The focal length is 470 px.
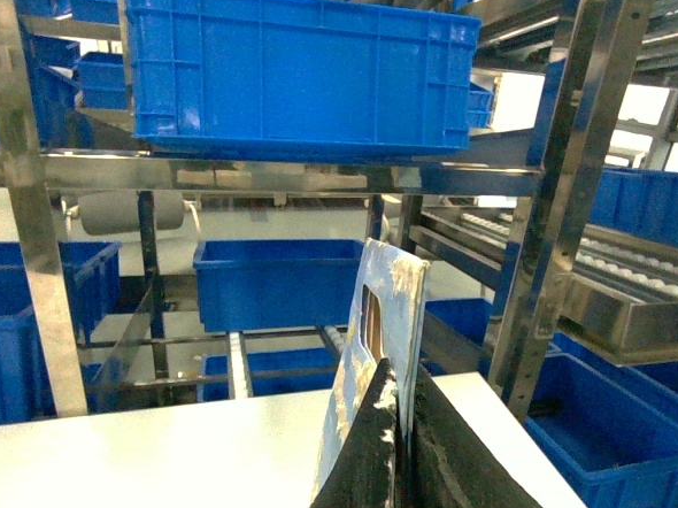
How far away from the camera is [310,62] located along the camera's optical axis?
54.1 centimetres

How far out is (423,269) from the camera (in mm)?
89

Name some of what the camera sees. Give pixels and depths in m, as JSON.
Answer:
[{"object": "large blue bin", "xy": [298, 67], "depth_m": 0.540}]

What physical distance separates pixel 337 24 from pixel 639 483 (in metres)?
1.067

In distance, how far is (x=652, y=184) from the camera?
1.168 metres

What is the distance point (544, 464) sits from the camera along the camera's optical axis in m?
0.604

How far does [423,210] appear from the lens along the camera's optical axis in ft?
4.424

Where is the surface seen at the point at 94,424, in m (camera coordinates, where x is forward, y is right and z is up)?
(0.612, -0.322, -0.226)

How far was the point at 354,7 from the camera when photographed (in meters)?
0.537

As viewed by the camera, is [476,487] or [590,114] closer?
[476,487]

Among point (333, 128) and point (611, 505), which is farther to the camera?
point (611, 505)

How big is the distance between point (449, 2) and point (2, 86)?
0.921m

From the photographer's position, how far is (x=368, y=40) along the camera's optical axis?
54.9cm

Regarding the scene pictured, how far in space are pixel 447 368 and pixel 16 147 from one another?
32.02 inches

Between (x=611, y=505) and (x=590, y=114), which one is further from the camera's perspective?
(x=611, y=505)

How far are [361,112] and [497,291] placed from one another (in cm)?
42.8

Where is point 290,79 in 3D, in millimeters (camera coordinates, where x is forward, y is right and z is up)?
(541, -55, 199)

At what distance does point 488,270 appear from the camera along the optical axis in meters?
0.994
